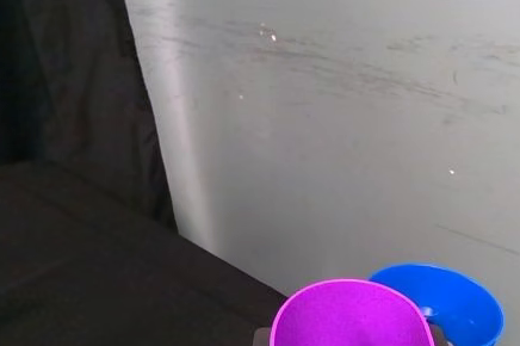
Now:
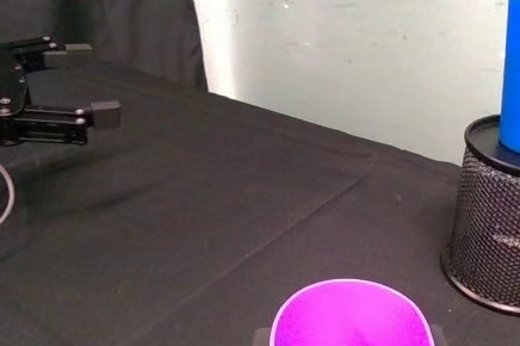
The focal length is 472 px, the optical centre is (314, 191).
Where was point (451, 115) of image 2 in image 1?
[405, 223]
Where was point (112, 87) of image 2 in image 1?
[43, 205]
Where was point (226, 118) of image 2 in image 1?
[146, 260]
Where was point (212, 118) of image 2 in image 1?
[132, 260]
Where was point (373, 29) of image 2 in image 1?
[325, 130]
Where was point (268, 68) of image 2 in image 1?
[227, 153]
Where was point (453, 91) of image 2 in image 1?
[406, 200]
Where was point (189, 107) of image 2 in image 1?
[112, 241]
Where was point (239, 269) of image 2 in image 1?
out of view
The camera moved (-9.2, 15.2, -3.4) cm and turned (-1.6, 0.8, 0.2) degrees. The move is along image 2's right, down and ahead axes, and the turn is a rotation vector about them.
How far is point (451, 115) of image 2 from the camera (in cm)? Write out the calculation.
Same point in image 1: (405, 223)
Lens distortion: small
Corrected for the turn = (405, 223) rotated by (1.6, -0.8, -0.2) degrees = (398, 209)
Parallax in y = 209 - 115 = 94 px
Pixels from centre = 209 - 191 = 18 px
Depth = (focal length · move down - pixels from centre · move ahead) / parallax = (472 · 15.2 - 18 · (-3.4)) / 94 = (7174.4 - (-61.2)) / 94 = 7235.6 / 94 = 77.0 cm
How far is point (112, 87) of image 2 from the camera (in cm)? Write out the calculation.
Same point in image 1: (43, 205)
Lens distortion: small
Corrected for the turn = (43, 205) rotated by (1.6, -0.8, -0.2) degrees = (34, 193)
Parallax in y = 193 - 87 = 106 px
Pixels from centre = 193 - 191 = 2 px
Depth = (focal length · move down - pixels from centre · move ahead) / parallax = (472 · 15.2 - 2 · (-3.4)) / 106 = (7174.4 - (-6.8)) / 106 = 7181.2 / 106 = 67.7 cm
